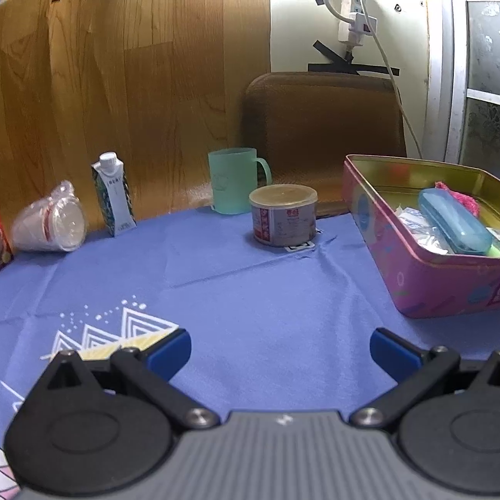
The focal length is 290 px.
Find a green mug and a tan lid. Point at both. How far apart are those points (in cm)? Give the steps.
Green mug: at (233, 170), depth ≈ 43.2 cm
Tan lid: at (276, 195), depth ≈ 36.2 cm
Difference in the image plane ≈ 9.1 cm
Depth difference = 43.2 - 36.2 = 7.0 cm
Distance = sqrt(difference in the image plane^2 + depth difference^2) = sqrt(9.1^2 + 7.0^2) = 11.5 cm
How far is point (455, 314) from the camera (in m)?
0.244
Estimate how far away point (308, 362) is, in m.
0.208
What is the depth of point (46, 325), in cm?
22.7
